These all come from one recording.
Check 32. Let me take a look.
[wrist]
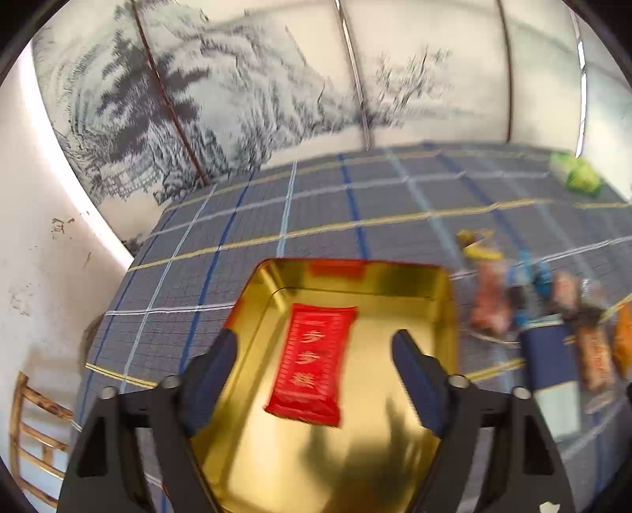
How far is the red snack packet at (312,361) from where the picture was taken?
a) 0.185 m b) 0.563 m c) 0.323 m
a)
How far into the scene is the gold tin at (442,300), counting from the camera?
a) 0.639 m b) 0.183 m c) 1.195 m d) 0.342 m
b)
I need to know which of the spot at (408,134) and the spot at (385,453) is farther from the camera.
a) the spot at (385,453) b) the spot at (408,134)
b)
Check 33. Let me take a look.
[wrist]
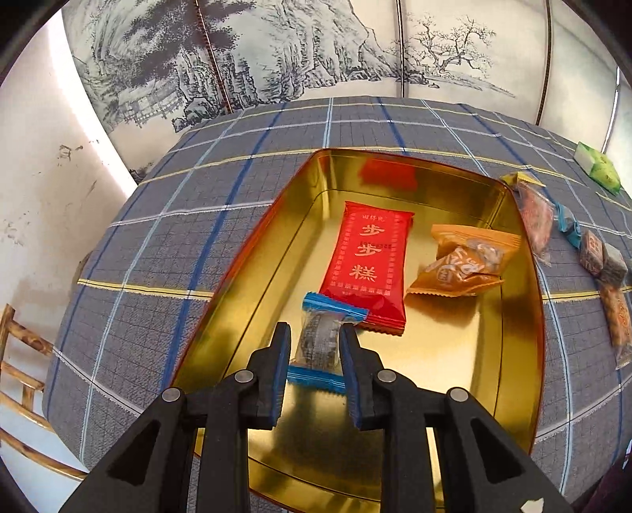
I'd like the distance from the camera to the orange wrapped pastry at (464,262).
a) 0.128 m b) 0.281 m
a)
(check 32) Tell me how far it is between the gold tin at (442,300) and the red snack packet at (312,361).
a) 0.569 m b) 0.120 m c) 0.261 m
b)
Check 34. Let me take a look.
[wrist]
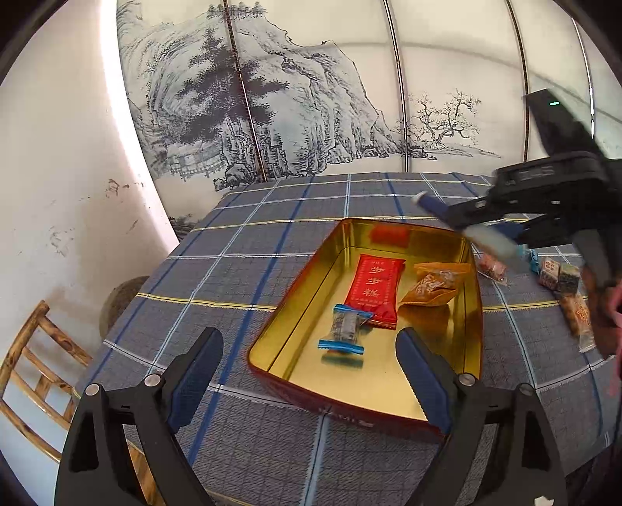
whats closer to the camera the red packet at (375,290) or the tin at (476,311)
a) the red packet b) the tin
b)
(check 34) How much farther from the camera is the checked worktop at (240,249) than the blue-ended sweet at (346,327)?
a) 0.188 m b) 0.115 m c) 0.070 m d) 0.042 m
a)
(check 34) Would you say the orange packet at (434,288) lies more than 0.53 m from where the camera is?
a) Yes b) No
b)
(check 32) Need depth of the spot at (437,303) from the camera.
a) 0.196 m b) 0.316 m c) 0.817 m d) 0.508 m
a)
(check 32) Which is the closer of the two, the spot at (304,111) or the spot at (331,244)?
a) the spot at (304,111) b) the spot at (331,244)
b)
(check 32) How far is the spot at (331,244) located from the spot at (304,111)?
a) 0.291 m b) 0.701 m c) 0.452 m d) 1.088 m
c)
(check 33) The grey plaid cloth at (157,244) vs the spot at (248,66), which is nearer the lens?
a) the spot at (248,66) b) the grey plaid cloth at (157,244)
b)
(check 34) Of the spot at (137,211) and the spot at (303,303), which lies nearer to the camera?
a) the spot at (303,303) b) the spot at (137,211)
a)
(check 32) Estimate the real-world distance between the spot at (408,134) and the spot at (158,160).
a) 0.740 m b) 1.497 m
a)
